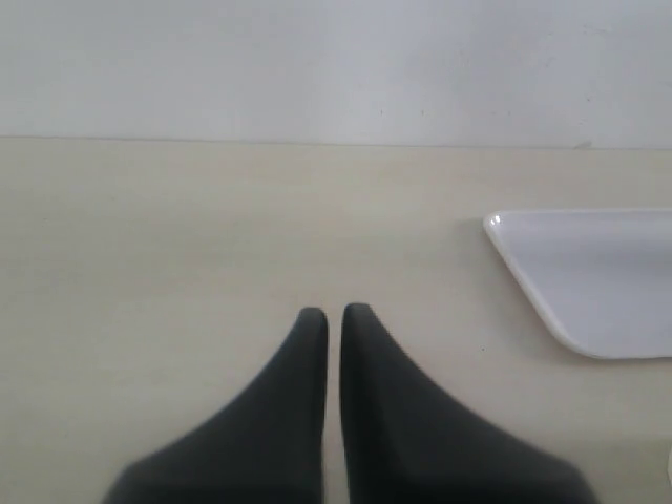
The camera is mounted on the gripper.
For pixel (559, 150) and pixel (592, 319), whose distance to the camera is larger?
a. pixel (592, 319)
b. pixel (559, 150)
b
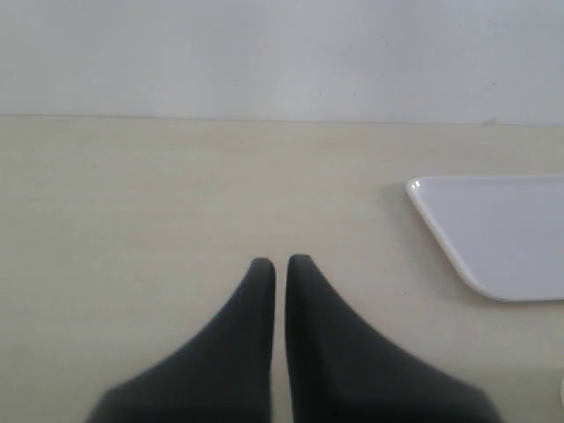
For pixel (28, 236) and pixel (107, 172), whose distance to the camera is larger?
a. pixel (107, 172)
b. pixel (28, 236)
a
